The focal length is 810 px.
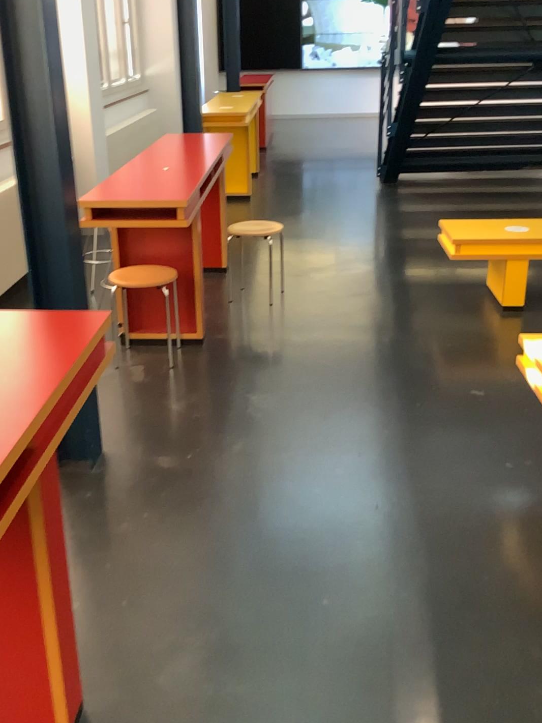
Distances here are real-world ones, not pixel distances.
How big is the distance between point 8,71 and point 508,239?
3069 mm

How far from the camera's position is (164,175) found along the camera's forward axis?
405 centimetres

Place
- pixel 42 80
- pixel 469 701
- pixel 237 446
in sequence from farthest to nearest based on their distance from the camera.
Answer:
pixel 237 446 → pixel 42 80 → pixel 469 701

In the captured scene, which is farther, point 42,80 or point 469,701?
point 42,80

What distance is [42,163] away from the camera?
2.75 meters

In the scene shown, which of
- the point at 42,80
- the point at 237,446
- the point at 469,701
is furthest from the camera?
the point at 237,446

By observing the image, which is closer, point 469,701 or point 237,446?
point 469,701

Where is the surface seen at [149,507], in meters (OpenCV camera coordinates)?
(-0.44, 0.52, 2.93)

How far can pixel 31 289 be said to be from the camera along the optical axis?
9.67 ft

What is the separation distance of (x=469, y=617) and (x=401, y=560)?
0.31m

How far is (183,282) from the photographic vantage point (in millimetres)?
4299

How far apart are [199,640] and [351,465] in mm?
1083

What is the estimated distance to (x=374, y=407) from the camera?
143 inches

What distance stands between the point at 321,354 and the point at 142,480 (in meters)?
1.42

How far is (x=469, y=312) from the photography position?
4.75 m

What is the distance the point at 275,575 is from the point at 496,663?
0.70 m

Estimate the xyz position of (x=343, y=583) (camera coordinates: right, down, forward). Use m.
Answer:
(0.22, 0.68, 2.52)

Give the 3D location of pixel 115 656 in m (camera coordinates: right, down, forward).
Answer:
(-0.43, 0.80, 2.24)

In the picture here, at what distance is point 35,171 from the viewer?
2764 millimetres

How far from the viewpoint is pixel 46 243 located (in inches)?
112

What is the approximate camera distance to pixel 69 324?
81.7 inches

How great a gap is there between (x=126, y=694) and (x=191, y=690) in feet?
0.55
